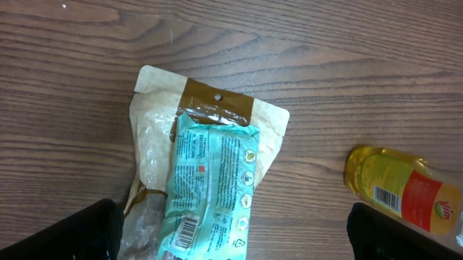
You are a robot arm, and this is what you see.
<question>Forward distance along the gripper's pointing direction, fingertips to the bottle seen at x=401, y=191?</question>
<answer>Around 0.097 m forward.</answer>
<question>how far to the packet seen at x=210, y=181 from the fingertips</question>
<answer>The fingertips are 0.108 m from the packet seen at x=210, y=181.</answer>
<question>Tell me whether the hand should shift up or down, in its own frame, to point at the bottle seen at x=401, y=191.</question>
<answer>In the gripper's own frame, the vertical direction toward the bottle seen at x=401, y=191 is down.</answer>
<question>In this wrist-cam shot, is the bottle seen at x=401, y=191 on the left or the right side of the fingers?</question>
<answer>It's right for the bottle seen at x=401, y=191.</answer>
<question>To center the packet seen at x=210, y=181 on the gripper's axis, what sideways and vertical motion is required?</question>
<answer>The sideways and vertical offset from the gripper's axis to the packet seen at x=210, y=181 is 0.017 m left and 0.055 m down.</answer>
